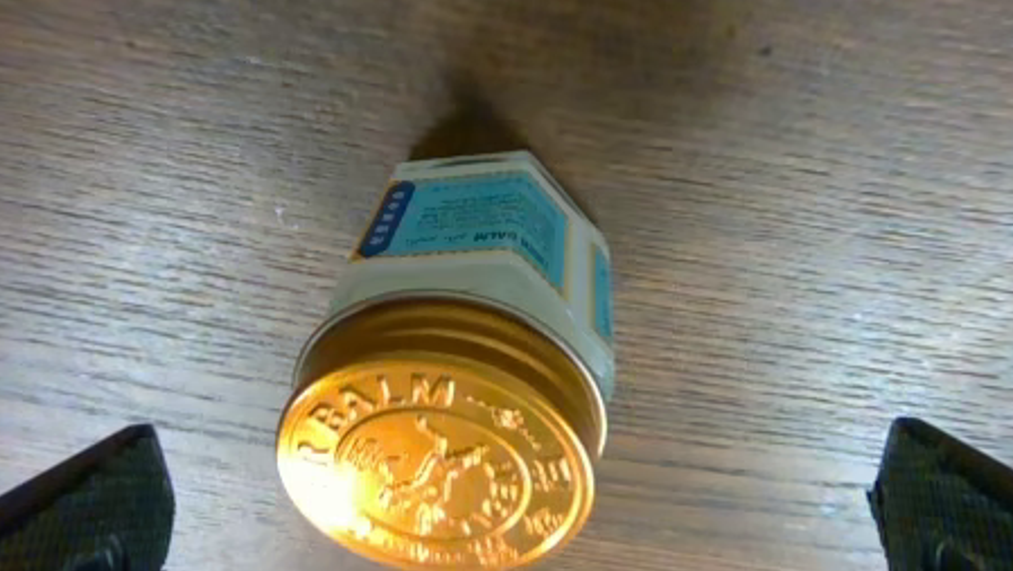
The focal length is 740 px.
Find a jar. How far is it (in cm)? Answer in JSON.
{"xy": [445, 418], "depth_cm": 8.2}
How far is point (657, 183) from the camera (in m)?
0.124
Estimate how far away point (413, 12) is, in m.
0.113
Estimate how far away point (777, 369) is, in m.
0.141
